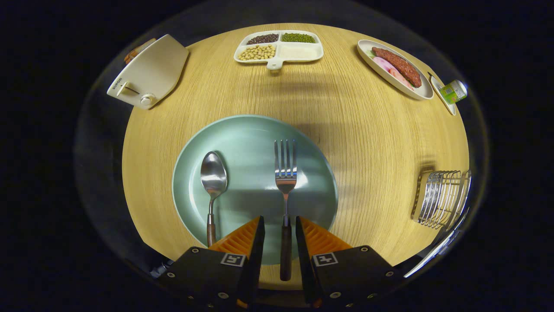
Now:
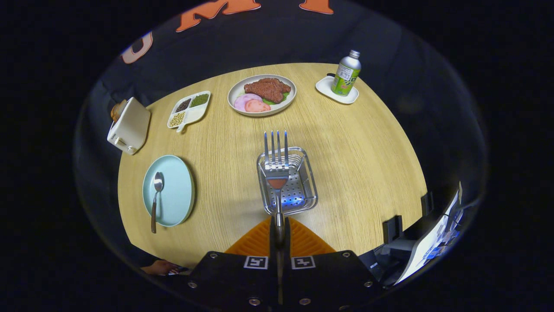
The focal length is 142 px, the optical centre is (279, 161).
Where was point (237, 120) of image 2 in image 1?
[380, 86]
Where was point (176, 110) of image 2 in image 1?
[249, 42]
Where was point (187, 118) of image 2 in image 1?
[283, 54]
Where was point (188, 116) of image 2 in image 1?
[282, 51]
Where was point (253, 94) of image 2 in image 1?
[389, 63]
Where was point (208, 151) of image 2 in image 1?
[348, 122]
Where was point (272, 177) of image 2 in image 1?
moved
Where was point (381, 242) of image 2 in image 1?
[431, 243]
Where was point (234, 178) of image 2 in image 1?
[389, 177]
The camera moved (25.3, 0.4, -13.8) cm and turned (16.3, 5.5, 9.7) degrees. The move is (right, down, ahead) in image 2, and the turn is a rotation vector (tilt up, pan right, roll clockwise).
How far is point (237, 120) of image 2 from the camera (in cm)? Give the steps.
In image 1: (380, 86)
Lens distortion: too large to triangulate
Depth: about 36.0 cm
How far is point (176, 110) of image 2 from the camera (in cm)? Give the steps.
In image 1: (249, 42)
Lens distortion: too large to triangulate
Depth: about 38.6 cm
